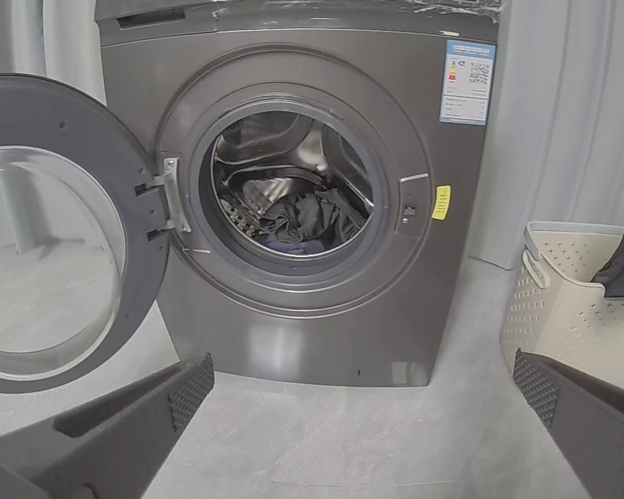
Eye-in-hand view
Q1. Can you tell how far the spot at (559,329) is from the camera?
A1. 52.6 cm from the camera.

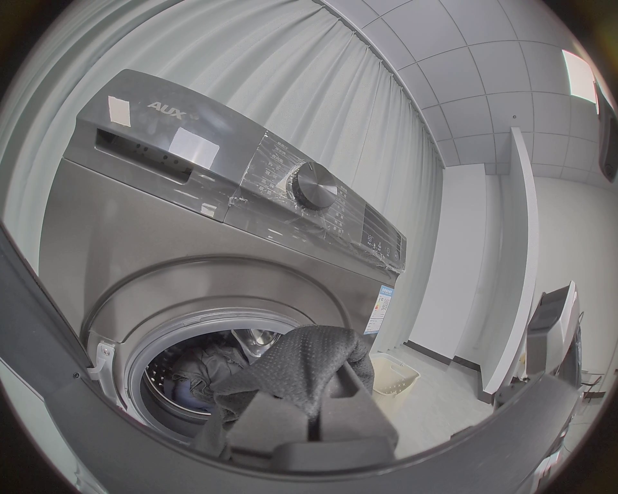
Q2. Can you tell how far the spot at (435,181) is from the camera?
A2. 190.5 cm from the camera.

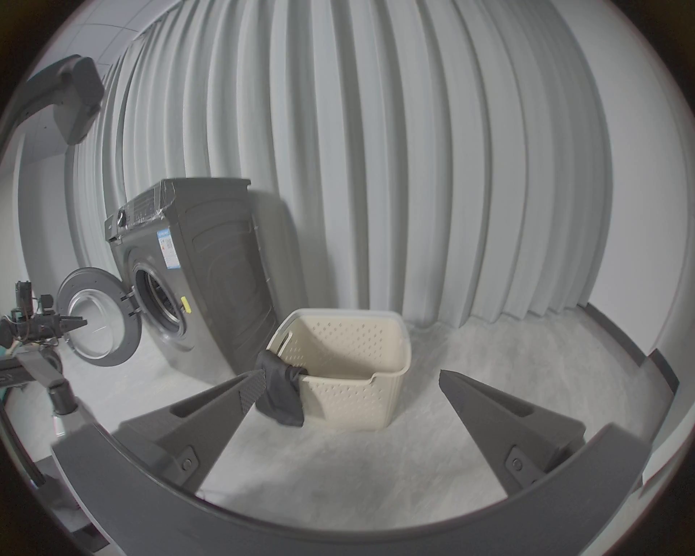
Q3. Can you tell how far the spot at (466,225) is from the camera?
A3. 76.4 cm from the camera.

